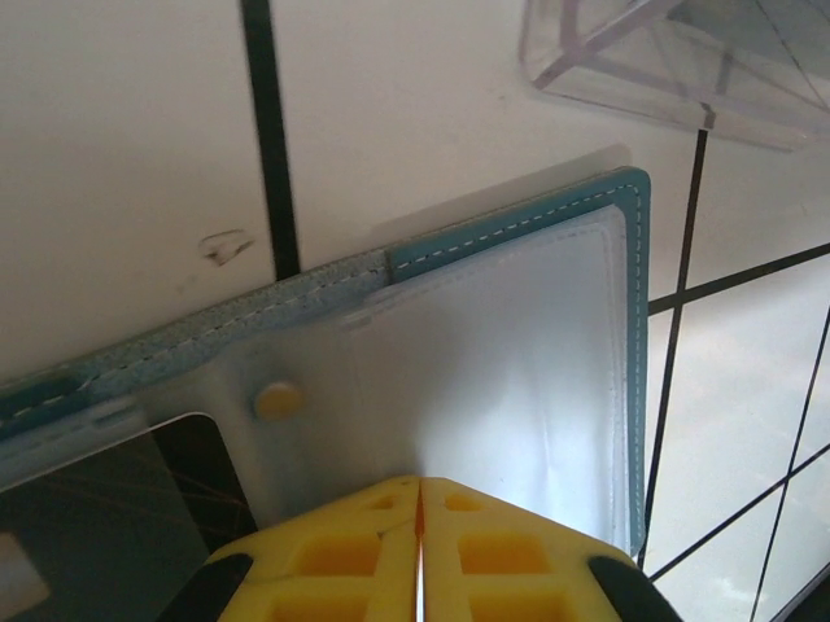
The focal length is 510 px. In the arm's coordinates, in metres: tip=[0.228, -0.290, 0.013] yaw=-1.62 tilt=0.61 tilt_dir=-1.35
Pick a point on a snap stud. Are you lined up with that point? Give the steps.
Snap stud: pixel (274, 399)
Spot straight below the gripper: (405, 486)
Gap right in the picture ≈ -0.024 m
Gap up in the picture ≈ 0.026 m
Picture right, in the arm's axes = (cos(yaw), sin(yaw)) = (cos(-1.62), sin(-1.62)) = (-0.049, -0.999)
Picture up, in the arm's axes = (-sin(yaw), cos(yaw)) = (0.999, -0.049)
Move = gap right · picture right + gap up · picture up = -0.024 · (-0.049, -0.999) + 0.026 · (0.999, -0.049) = (0.027, 0.023) m
Target = tip + move = (0.228, -0.290) + (0.027, 0.023) = (0.255, -0.267) m
Distance to move = √(0.027² + 0.023²) = 0.035 m
Lined up (within 0.02 m)? 0.035 ≥ 0.02, so no
